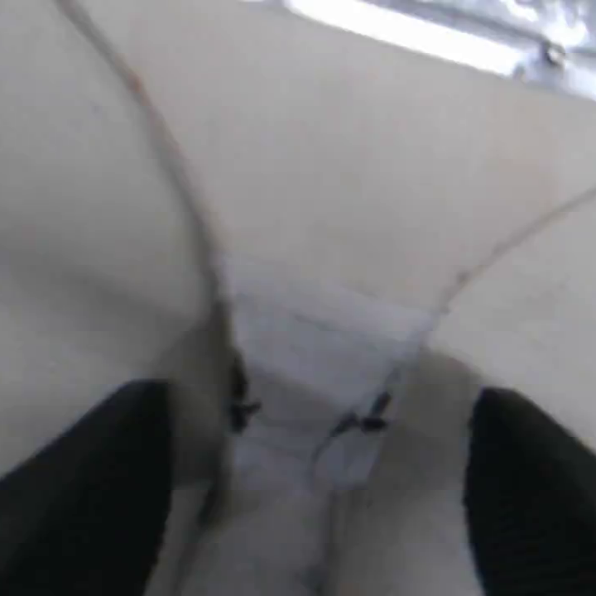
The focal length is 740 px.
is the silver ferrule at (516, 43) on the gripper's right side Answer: Yep
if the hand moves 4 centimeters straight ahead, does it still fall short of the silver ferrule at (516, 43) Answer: Nope
